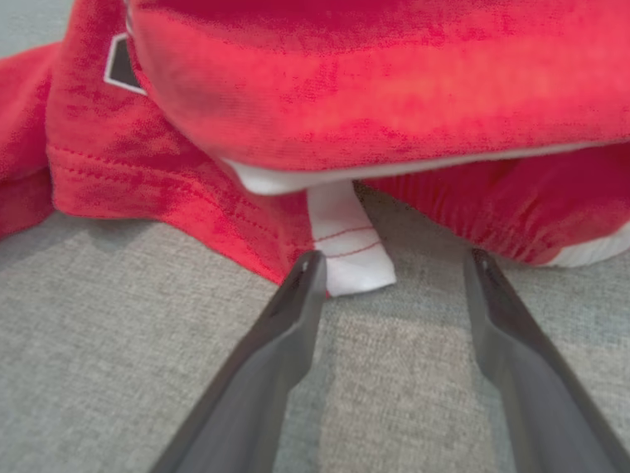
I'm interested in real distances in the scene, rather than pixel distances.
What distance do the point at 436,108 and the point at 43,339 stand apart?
12.6 centimetres

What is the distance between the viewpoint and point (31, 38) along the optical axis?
0.270 meters

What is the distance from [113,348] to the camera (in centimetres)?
11.9

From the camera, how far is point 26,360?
124 millimetres

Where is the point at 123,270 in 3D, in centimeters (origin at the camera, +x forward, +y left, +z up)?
(13.5, 5.8, -1.0)

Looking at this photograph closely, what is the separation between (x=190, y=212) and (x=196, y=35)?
6.7 centimetres

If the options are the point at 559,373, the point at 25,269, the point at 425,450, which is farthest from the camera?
the point at 25,269

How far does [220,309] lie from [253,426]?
0.057m

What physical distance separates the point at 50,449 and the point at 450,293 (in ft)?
0.347

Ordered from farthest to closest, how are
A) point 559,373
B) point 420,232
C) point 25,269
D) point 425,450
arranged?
point 25,269, point 420,232, point 425,450, point 559,373

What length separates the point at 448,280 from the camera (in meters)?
0.107

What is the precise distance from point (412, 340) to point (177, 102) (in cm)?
7.5

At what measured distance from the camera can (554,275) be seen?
101 millimetres

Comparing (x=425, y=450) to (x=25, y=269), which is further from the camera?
(x=25, y=269)

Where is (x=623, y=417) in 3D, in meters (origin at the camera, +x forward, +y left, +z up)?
(0.079, -0.066, -0.040)

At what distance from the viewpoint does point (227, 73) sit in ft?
0.248

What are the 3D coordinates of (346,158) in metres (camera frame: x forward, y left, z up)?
(0.066, -0.005, 0.013)

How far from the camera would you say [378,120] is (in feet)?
0.205

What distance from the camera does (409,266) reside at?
0.112 metres

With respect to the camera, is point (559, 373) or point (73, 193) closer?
point (559, 373)

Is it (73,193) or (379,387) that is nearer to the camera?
(379,387)

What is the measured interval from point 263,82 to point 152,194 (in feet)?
0.241

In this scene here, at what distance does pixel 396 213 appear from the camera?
123mm
